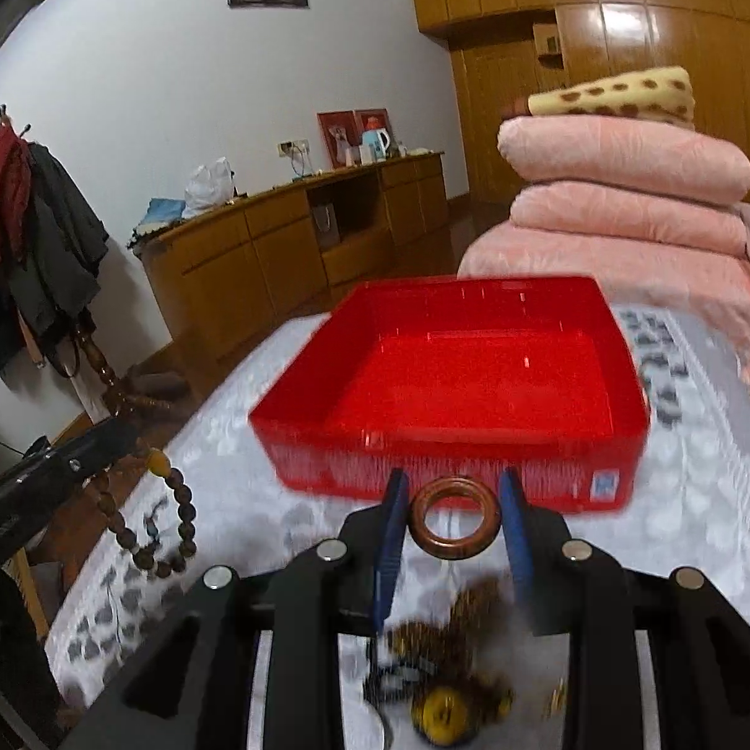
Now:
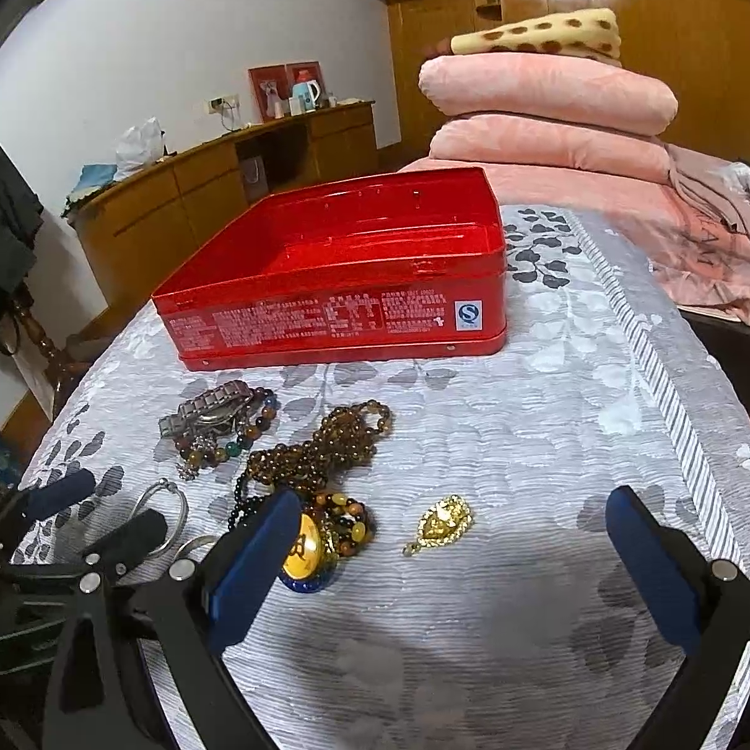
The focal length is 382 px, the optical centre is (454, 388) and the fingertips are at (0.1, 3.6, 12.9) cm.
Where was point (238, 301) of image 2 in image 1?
[358, 451]
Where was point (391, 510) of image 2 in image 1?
[526, 681]
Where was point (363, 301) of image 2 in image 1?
[501, 465]
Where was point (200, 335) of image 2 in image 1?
[306, 467]
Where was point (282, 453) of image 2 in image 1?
[422, 632]
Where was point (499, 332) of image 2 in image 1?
[628, 495]
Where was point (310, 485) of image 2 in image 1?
[457, 667]
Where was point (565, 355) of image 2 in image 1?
[682, 514]
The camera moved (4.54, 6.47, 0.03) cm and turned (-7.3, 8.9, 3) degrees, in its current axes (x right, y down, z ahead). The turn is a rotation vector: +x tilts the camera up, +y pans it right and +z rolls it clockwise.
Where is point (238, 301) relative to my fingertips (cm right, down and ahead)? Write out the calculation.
In image 1: (358, 451)
Lens distortion: too large to triangulate
Depth by eye: about 20.0 cm
Right of the camera: about -13.0 cm
Down from the camera: about -5.2 cm
Offset = (right, down, depth) - fingertips = (-13.0, -5.2, 20.0) - (0.1, 3.6, 12.9) = (-13.1, -8.8, 7.1) cm
Would the fingertips close on that exact spot? no
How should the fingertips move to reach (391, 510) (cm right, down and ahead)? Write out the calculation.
In image 1: (526, 681)
Lens distortion: too large to triangulate
Depth by eye: about 16.0 cm
Right of the camera: about -2.7 cm
Down from the camera: about 5.3 cm
Offset = (right, down, depth) - fingertips = (-2.7, 5.3, 16.0) - (0.1, 3.6, 12.9) = (-2.8, 1.7, 3.1) cm
Would the fingertips close on that exact spot? no
